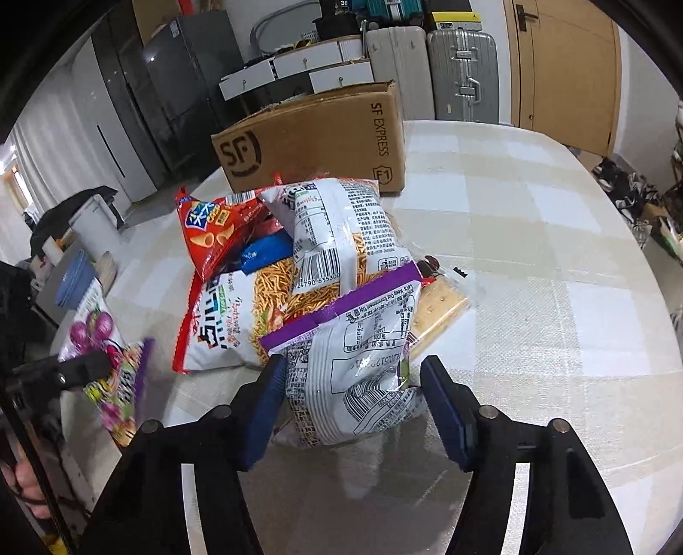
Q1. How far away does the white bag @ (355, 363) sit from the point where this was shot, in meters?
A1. About 0.112 m

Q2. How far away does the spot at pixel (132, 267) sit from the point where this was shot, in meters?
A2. About 0.328 m

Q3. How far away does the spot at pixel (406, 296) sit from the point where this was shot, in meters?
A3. About 0.122 m

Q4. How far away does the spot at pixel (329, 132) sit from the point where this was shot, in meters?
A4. About 0.230 m

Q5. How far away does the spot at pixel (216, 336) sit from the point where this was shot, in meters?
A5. About 0.157 m

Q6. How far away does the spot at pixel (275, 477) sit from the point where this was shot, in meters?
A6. About 0.111 m

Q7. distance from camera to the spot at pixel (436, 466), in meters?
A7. About 0.099 m

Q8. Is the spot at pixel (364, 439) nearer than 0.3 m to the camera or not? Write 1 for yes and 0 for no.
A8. 1

